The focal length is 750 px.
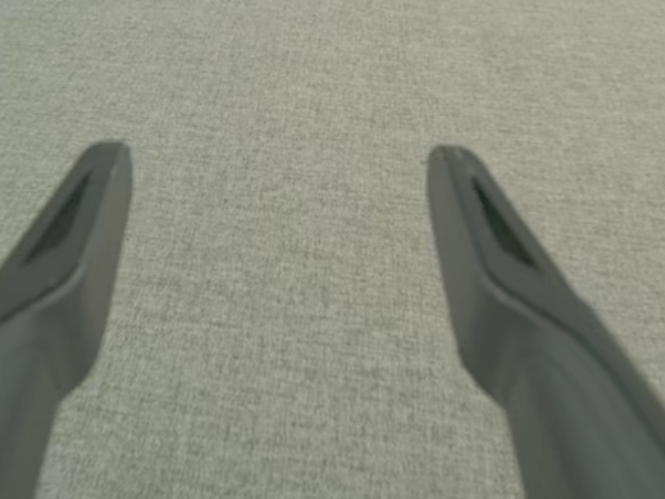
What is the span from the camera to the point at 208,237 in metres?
0.229

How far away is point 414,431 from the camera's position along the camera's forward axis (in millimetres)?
194

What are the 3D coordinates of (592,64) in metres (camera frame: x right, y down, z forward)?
(0.109, -0.078, 0.313)

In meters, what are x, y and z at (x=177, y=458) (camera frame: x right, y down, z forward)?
(-0.037, 0.049, 0.184)

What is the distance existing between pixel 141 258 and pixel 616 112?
186 millimetres

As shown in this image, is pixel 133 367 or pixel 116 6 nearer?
pixel 133 367

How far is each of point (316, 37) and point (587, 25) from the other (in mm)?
128

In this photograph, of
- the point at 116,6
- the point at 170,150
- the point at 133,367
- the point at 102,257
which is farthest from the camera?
the point at 116,6

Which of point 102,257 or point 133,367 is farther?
point 133,367

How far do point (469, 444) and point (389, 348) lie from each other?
3.1 centimetres

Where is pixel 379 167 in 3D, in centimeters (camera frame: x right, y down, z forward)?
(1.6, -2.9, 25.6)

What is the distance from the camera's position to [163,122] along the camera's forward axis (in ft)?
0.866

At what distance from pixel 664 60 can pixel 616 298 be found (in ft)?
0.482

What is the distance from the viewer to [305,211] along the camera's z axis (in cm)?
23.9

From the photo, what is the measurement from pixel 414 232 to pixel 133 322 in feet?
0.294

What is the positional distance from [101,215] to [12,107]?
20.5 cm

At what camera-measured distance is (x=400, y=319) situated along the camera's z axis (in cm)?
21.4

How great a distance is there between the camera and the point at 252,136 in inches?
10.34

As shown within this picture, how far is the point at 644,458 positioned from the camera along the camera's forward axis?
7.0 centimetres

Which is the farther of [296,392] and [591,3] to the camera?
[591,3]

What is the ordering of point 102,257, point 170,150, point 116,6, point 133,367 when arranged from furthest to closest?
point 116,6
point 170,150
point 133,367
point 102,257

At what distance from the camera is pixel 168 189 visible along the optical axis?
24.1 cm

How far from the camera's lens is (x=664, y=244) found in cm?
24.2
